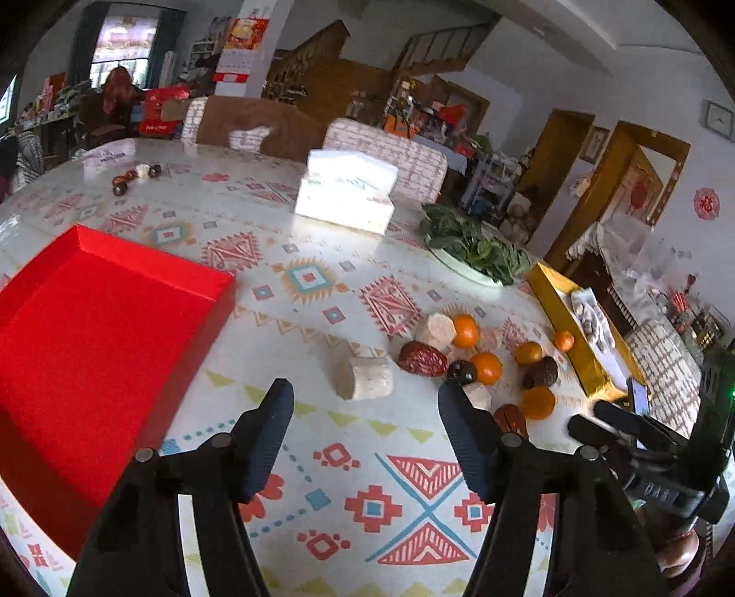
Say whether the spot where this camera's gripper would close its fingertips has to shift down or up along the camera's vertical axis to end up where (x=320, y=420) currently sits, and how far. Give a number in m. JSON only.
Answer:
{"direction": "down", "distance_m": 0.041}

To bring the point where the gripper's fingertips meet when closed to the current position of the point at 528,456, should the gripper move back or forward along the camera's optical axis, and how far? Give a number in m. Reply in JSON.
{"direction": "back", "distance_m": 0.068}

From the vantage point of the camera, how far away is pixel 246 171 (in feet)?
1.542

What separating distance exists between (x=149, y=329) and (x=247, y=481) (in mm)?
185

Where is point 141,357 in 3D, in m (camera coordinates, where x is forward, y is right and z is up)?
(0.156, -0.165, -0.035)

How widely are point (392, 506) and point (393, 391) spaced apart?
0.093m

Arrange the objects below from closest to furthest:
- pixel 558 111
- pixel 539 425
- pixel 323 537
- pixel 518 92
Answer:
1. pixel 323 537
2. pixel 539 425
3. pixel 558 111
4. pixel 518 92

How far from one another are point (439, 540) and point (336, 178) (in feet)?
1.393

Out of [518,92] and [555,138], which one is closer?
[555,138]

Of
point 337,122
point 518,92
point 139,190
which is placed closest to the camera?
point 139,190

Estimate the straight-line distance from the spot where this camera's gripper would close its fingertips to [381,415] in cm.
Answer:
8.3

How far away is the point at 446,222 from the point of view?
0.448m

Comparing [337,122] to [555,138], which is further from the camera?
[555,138]

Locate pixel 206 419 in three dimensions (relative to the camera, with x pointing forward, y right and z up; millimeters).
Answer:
(151, -103, -71)

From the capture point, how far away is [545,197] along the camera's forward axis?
2.717 m

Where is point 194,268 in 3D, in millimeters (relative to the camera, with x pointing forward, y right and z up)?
(199, -141, 34)

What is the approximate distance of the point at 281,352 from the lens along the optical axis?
0.212m

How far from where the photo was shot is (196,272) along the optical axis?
0.202 m

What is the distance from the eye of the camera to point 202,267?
19.8 cm

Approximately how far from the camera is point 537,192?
9.611ft

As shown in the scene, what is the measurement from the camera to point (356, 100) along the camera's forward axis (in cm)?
288.4

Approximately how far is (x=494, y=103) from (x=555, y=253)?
300.1cm

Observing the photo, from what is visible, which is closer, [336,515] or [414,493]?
[336,515]

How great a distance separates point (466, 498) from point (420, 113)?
317.1 centimetres

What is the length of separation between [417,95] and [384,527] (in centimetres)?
331.0

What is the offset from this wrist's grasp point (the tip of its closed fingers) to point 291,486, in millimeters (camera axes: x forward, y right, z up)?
(10, -44, -71)

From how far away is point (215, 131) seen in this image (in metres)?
0.676
